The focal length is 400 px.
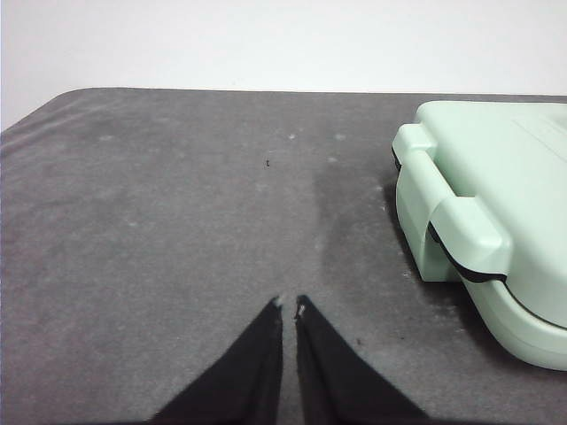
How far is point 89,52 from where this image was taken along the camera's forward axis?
2.156ft

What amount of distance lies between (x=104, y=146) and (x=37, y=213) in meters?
0.15

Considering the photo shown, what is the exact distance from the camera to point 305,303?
0.410ft

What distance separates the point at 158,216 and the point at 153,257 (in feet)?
0.19

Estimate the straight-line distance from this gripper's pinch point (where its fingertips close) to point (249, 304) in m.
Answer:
0.16

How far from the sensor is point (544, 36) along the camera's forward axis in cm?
66.0

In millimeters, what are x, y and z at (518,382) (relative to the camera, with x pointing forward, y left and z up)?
(234, -132, -98)

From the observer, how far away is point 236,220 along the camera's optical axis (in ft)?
1.20

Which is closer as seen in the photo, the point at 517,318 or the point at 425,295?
the point at 517,318

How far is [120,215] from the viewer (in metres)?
0.37

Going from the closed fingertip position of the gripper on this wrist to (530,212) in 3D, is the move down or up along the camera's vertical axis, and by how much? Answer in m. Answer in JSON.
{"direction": "up", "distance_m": 0.030}

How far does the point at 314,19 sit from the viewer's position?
639mm

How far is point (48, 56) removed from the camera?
658 millimetres

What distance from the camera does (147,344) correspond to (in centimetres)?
25.1

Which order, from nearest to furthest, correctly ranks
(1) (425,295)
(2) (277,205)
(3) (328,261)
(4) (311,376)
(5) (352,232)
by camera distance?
(4) (311,376) → (1) (425,295) → (3) (328,261) → (5) (352,232) → (2) (277,205)

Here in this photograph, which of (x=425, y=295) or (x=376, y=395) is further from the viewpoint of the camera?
(x=425, y=295)

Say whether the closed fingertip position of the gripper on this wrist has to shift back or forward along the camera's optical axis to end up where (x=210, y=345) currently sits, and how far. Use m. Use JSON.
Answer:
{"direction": "forward", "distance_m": 0.129}

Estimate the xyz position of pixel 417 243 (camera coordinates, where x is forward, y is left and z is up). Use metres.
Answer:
(0.292, -0.092, -0.022)

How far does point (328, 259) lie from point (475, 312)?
11.1cm

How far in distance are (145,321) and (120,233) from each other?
4.28 inches

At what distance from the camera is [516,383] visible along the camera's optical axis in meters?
0.23

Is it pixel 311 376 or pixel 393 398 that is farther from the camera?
pixel 311 376

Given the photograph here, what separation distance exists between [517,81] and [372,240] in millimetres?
542

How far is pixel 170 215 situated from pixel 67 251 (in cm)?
8.7

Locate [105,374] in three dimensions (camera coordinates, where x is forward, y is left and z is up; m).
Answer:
(0.233, 0.106, -0.094)

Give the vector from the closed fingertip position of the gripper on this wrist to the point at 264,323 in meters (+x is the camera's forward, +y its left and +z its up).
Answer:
(-0.022, 0.007, 0.002)

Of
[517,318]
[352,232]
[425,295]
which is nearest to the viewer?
[517,318]
